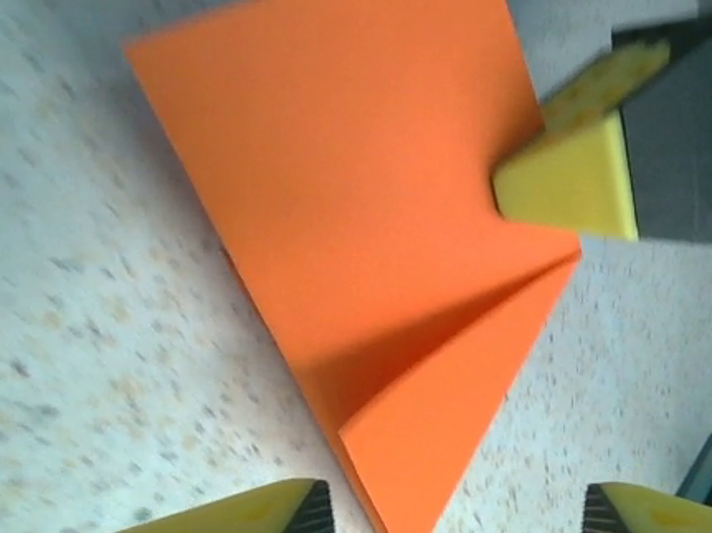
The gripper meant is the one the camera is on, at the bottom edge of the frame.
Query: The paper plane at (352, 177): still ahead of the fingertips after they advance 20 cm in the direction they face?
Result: No
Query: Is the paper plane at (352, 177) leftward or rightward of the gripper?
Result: The answer is left.
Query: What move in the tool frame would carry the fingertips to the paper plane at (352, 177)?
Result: Go 2.8 cm to the left, 2.0 cm up and 9.0 cm forward.
